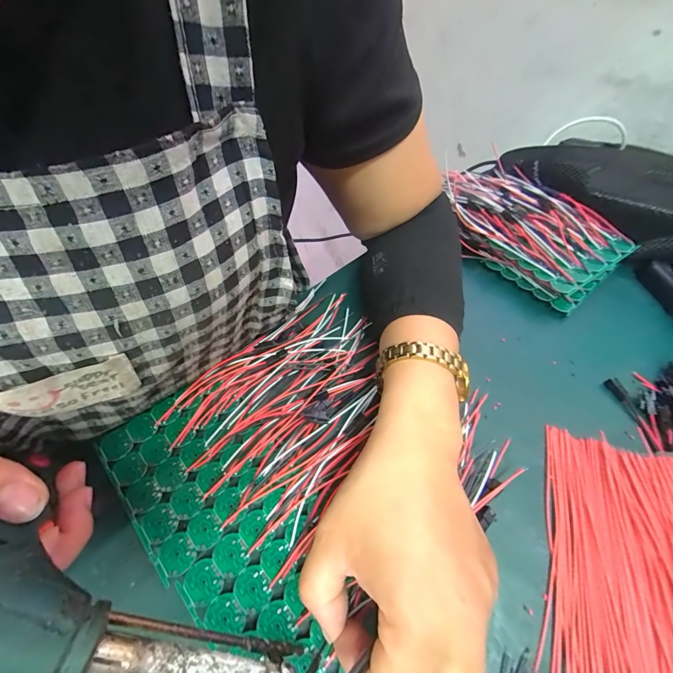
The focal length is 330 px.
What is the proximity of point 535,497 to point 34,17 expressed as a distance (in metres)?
0.328

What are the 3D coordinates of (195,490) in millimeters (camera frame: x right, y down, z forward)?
(-91, 99, 209)

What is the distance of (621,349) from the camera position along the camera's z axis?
286mm

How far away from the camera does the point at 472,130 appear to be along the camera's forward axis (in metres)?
0.549

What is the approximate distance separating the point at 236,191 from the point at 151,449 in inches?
7.15

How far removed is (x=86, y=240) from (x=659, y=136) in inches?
22.53

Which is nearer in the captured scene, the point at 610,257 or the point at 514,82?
the point at 610,257

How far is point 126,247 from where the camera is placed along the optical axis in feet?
0.432

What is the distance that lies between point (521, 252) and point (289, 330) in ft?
0.780

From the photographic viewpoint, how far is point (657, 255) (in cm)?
33.2

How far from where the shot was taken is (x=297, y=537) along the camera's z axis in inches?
7.69

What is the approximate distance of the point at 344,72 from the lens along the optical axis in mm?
164

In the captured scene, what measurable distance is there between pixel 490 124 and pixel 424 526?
60.1cm

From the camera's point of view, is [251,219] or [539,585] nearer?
[251,219]

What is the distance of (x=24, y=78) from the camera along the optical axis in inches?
4.32

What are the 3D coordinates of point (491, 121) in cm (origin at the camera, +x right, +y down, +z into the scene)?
(24.5, -34.0, 51.6)

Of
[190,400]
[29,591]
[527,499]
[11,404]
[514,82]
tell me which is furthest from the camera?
[514,82]

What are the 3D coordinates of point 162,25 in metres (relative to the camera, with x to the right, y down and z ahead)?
(-0.063, -0.113, 0.119)

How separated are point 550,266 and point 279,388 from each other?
0.273 meters

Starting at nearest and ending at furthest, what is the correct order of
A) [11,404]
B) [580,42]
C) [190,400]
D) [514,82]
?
[11,404] → [190,400] → [580,42] → [514,82]

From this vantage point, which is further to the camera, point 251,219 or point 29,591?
point 251,219

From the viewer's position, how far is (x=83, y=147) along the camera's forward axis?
12.3 centimetres

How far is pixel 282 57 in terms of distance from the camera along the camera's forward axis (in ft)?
0.457
